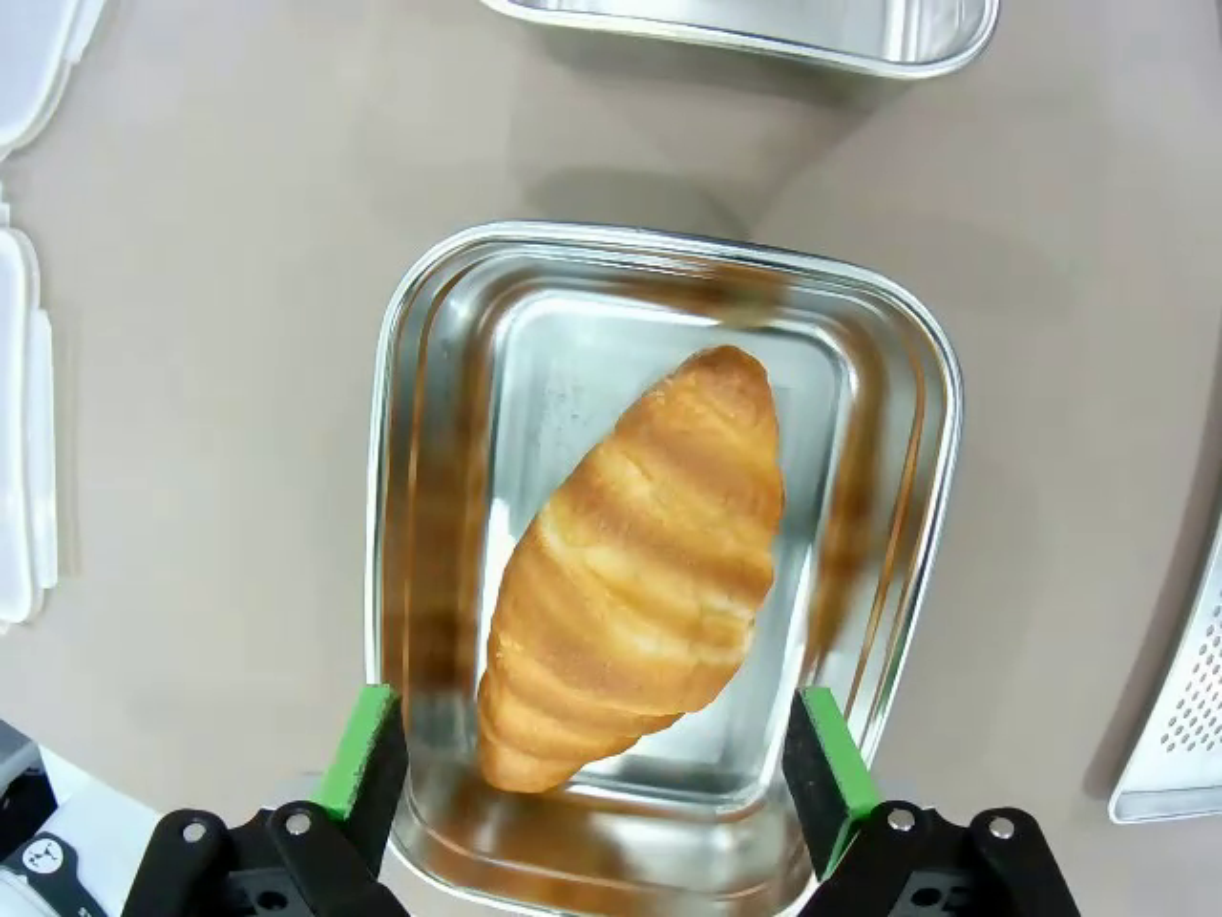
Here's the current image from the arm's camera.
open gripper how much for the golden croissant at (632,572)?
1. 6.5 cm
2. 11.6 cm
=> 1.
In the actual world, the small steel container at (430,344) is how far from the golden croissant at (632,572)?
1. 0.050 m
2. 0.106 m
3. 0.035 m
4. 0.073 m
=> 4.
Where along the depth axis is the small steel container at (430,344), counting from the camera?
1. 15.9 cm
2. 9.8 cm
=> 1.
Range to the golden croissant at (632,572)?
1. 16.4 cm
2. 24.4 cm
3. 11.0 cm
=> 1.
